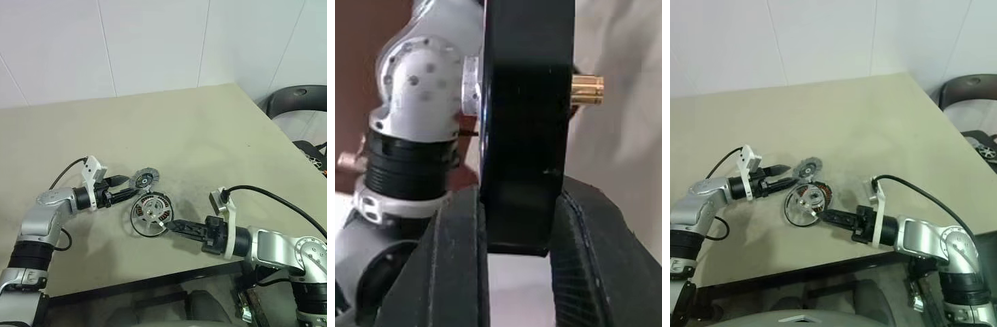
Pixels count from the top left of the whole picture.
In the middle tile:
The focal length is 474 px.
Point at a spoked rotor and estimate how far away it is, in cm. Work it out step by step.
Position in the image: (528, 45)
Edges: (482, 76), (570, 79)
Size in pixels = sqrt((570 - 482)^2 + (79 - 76)^2) = 88 px
Actual size ≈ 1.6 cm
Depth = focal length * actual size / size in pixels = 474 * 1.6 / 88 = 8.6 cm
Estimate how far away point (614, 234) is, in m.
0.074
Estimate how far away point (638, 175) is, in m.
0.262
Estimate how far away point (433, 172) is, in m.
0.310
